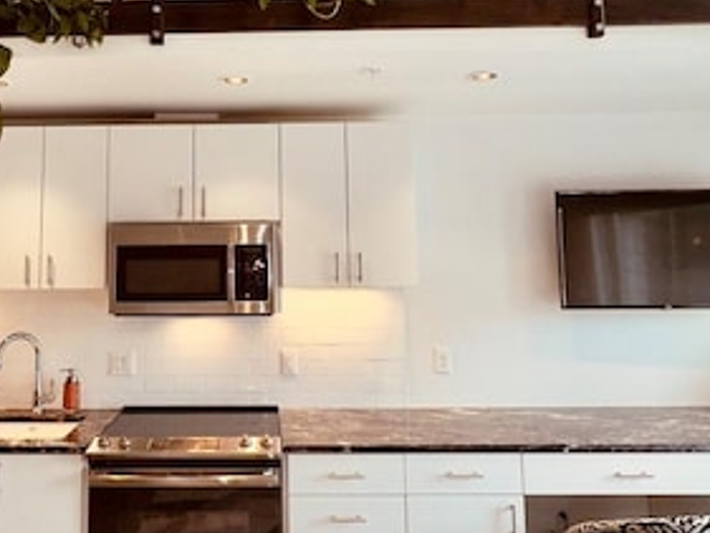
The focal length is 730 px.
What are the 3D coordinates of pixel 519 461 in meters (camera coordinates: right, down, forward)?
(0.60, 0.73, 3.04)

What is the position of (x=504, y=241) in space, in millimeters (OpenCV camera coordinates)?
(710, -145, 3792)

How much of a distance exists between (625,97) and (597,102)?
0.13 meters

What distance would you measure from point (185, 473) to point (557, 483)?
4.67ft

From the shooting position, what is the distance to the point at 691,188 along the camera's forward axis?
3872 millimetres

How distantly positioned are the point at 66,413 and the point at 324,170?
5.46ft

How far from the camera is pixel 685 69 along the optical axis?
3.06 m

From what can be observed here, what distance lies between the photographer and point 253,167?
3.29 m

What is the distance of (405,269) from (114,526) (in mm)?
1612

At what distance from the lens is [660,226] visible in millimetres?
3735

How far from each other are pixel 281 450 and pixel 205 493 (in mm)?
332

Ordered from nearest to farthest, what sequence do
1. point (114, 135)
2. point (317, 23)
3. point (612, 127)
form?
point (317, 23) → point (114, 135) → point (612, 127)

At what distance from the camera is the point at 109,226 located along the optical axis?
10.4 feet

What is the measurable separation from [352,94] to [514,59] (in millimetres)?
743

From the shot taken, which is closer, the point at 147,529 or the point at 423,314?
the point at 147,529

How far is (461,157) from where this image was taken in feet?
12.4

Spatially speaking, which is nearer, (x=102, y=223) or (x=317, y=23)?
(x=317, y=23)

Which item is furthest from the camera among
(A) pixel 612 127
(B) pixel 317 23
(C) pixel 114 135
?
(A) pixel 612 127

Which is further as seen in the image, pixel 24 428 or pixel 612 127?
pixel 612 127

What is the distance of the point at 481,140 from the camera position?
3.78 metres

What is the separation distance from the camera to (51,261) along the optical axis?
3.18 metres

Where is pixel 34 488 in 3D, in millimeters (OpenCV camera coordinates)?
(-1266, 864, 2820)

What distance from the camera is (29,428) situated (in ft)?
10.6
